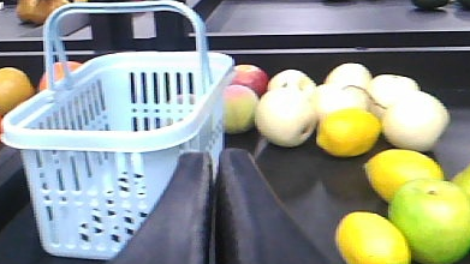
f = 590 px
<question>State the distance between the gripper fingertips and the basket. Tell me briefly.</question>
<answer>42.8 centimetres from the fingertips.</answer>
